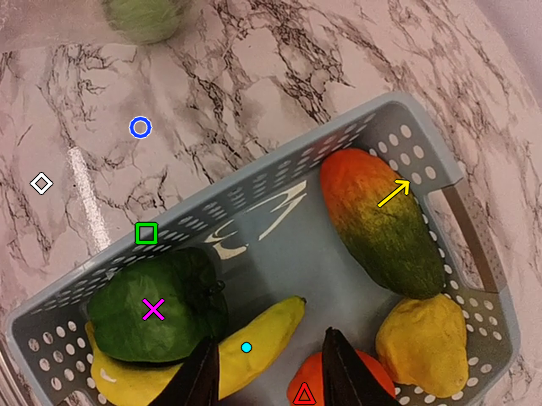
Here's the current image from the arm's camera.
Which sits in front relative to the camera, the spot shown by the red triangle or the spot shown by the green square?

The spot shown by the green square.

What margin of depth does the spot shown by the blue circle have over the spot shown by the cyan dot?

7.2 centimeters.

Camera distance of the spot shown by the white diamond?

21.4 centimeters.

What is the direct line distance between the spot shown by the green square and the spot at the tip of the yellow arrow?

16.6 centimeters.

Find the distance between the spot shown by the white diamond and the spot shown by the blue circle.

11.1 centimeters.

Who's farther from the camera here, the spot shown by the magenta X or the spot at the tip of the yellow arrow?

The spot at the tip of the yellow arrow.

